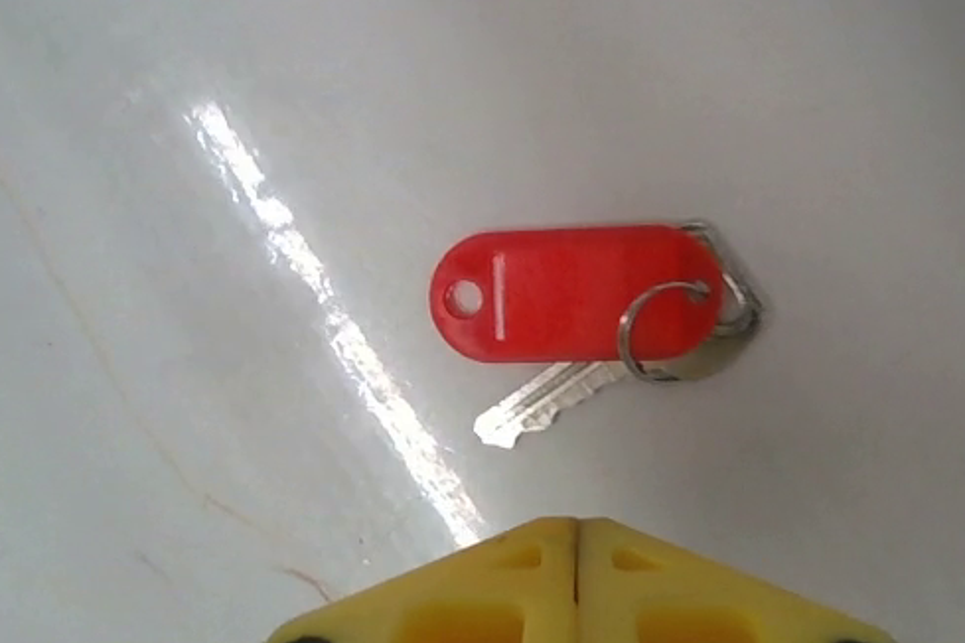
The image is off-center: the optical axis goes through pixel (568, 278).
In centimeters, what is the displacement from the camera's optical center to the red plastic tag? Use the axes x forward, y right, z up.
[12.5, -0.5, -0.3]
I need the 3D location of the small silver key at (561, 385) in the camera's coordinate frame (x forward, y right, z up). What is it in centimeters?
[13.3, -0.1, -1.8]
